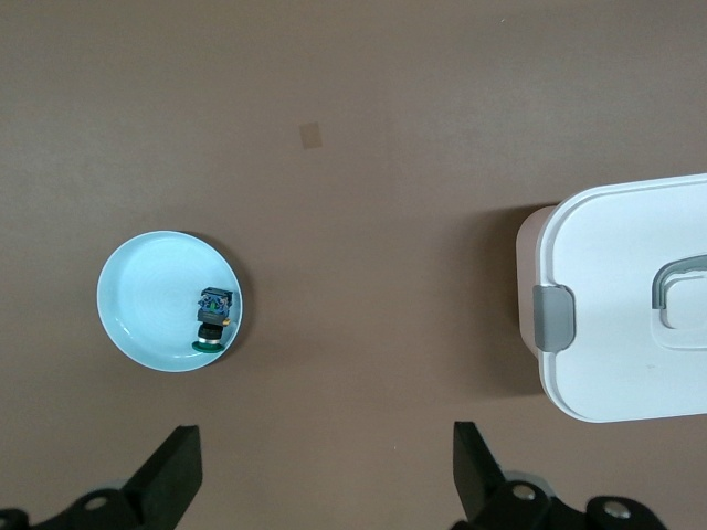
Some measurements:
which is nearer, the blue plate at pixel column 145, row 304 or the grey clip at pixel column 551, row 315 -> The grey clip
When you look at this photo, can you tell me which of the two, the point at column 333, row 209 or the point at column 654, row 272, is positioned farther away from the camera that took it? -> The point at column 333, row 209
How far off is the point at column 132, row 199 from the grey clip at pixel column 551, row 315? -> 50.6cm
Could you check if the point at column 132, row 199 is closer to the camera than 40cm? Yes or no? -> No
Please tell me the depth of the point at column 438, row 186 as seen from the camera. -> 53.7cm
Please verify whether the lens is less than 100cm from the point at column 196, row 69. Yes or no? -> Yes
From the viewpoint of this shot, is the point at column 224, row 25 under 22cm away? Yes or no? -> No
how far away is the point at column 145, row 108 from the camera in this shot -> 52.1cm
